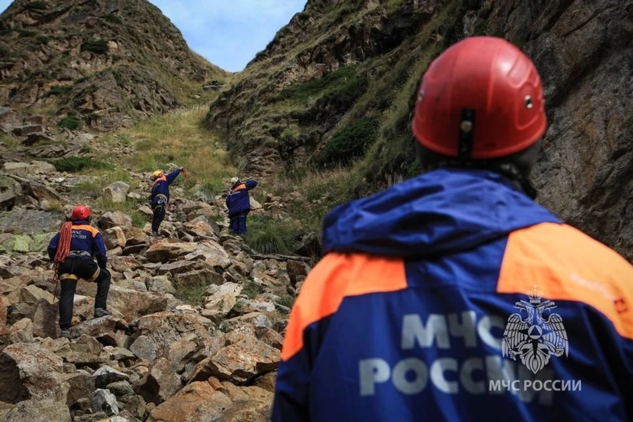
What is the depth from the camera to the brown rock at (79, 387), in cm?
472.7
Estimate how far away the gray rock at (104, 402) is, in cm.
440.6
